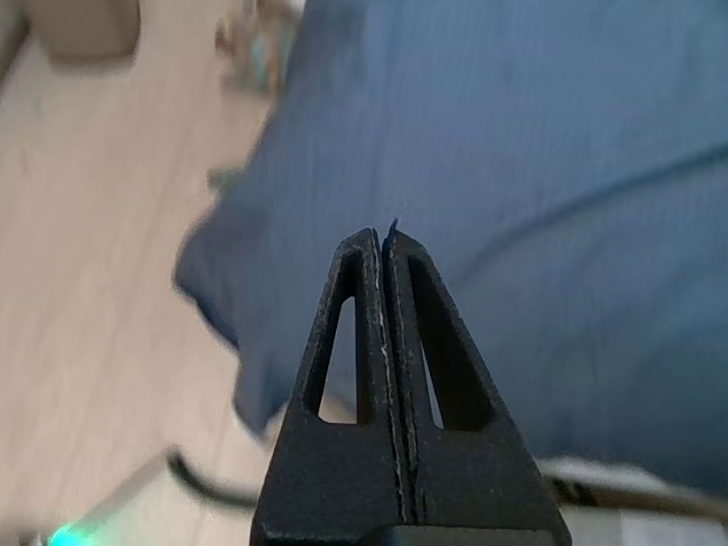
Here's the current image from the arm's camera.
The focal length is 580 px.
Where in the image can you see the floor? Don't guess: give skip if it isn't shown.
Answer:
column 27, row 296
Give the depth of the point at column 629, row 177 relative to the camera. I need it in cm.
Answer:
33.8 centimetres.
Based on this photo, what's the distance between the point at column 486, row 334 and the point at column 175, row 191 (cm)?
Answer:
84.0 centimetres.
